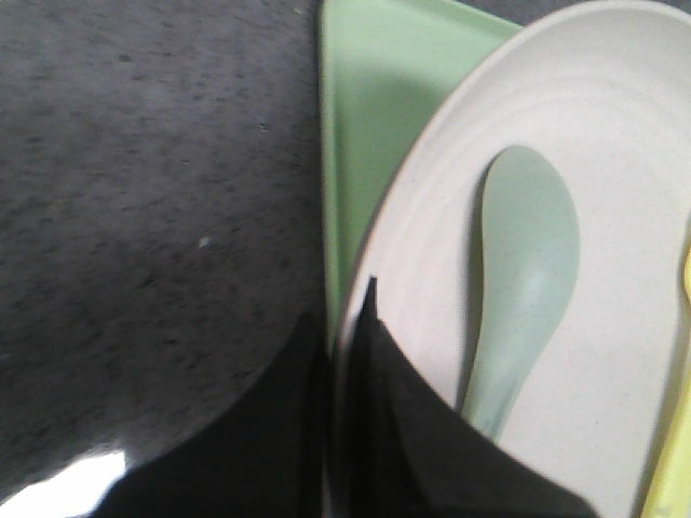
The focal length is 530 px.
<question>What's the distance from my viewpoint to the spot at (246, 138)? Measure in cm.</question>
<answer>23.8 centimetres</answer>
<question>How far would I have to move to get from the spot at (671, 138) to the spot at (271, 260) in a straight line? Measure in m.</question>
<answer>0.167 metres</answer>
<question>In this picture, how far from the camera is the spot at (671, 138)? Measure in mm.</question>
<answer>205 millimetres</answer>
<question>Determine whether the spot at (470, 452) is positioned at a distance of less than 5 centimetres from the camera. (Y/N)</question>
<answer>N</answer>
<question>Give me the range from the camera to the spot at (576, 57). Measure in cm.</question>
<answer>16.9 centimetres</answer>
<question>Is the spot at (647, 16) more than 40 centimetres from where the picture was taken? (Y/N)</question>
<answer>N</answer>
